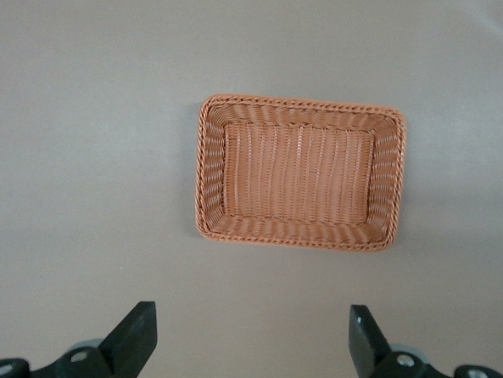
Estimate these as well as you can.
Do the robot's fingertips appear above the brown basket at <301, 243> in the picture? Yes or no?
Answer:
no
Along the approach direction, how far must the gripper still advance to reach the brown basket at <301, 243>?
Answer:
approximately 40.3 centimetres
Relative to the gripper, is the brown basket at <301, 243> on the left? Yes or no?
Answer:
no
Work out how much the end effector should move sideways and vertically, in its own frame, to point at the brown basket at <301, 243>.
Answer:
5.7 centimetres right / 5.1 centimetres down
